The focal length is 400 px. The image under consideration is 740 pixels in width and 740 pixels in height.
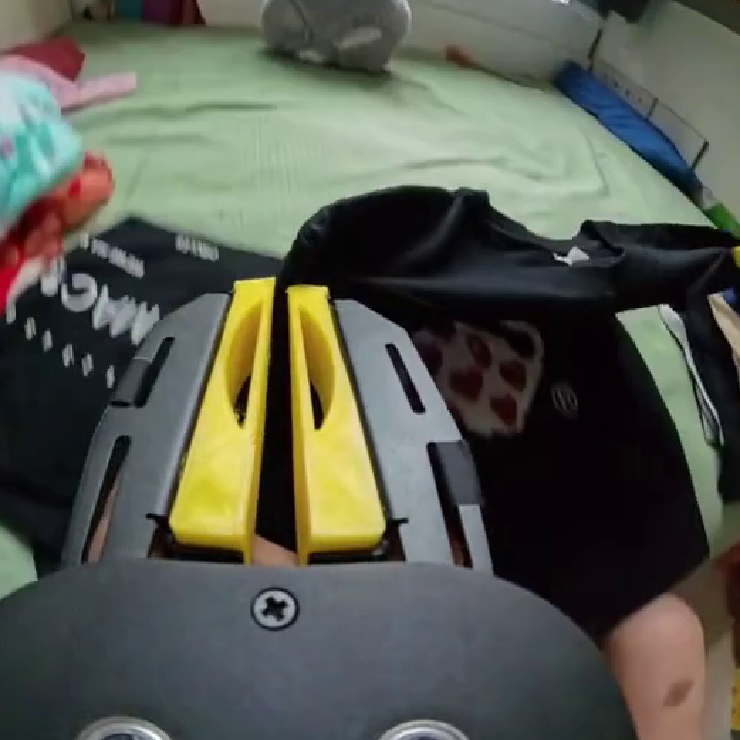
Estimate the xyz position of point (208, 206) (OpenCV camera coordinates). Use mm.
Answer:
(-210, -216, 465)

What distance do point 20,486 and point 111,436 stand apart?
291 mm

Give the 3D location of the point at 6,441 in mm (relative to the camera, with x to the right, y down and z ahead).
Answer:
(-296, 74, 239)

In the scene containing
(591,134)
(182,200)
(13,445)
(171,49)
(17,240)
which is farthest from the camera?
(591,134)

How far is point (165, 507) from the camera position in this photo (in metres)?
0.063

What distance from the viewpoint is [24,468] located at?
0.781 feet

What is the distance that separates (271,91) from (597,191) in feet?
2.562

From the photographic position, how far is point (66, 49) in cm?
53.8

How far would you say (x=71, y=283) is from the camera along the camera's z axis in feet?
1.062

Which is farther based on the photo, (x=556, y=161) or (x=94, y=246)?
(x=556, y=161)

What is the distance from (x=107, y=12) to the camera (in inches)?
31.55

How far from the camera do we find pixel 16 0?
45.6cm

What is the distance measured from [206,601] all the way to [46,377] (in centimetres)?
34.5

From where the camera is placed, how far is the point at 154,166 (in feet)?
1.609

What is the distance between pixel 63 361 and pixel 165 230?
205mm

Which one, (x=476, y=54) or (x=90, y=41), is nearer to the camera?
(x=90, y=41)

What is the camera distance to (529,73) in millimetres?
1363

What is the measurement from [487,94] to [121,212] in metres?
1.174

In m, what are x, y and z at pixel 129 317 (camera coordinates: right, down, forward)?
(-0.230, -0.046, 0.334)

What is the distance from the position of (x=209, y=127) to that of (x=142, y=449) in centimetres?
71.7

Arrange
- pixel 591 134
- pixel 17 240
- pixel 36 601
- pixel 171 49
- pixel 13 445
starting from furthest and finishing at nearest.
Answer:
pixel 591 134 > pixel 171 49 > pixel 17 240 > pixel 13 445 > pixel 36 601

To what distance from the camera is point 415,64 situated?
1.095m

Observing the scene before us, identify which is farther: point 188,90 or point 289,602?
point 188,90
